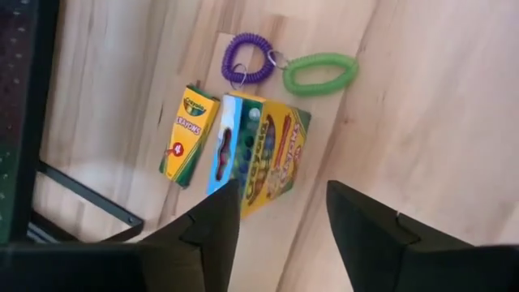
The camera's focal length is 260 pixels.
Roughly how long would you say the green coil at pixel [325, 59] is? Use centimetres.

6.1

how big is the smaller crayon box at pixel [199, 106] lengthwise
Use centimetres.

9.8

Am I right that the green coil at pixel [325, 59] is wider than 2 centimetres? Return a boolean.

True

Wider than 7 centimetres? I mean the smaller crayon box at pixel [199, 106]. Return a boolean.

False

